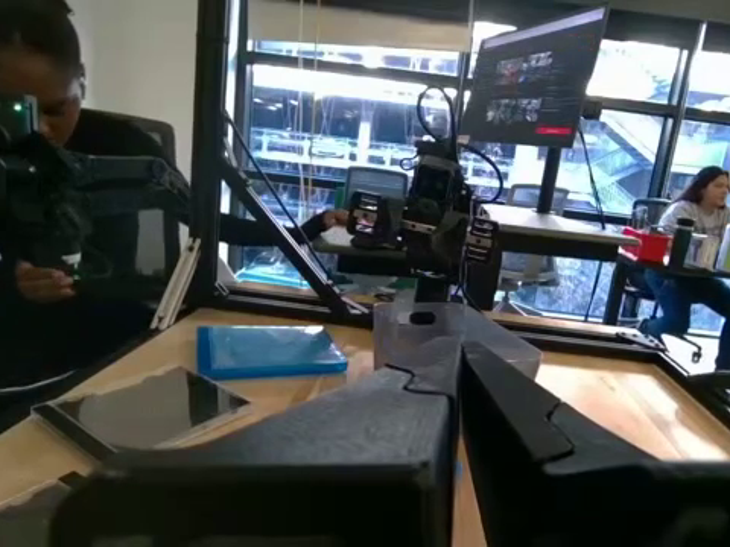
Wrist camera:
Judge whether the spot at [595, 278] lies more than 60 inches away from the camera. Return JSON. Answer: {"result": true}
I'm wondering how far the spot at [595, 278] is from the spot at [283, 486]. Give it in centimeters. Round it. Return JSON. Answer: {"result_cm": 328}
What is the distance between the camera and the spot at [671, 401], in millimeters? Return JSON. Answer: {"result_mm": 595}
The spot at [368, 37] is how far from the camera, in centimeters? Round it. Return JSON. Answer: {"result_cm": 333}
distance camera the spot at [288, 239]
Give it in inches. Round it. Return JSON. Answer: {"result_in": 31}
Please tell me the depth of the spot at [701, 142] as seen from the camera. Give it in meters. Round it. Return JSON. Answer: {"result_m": 3.26}
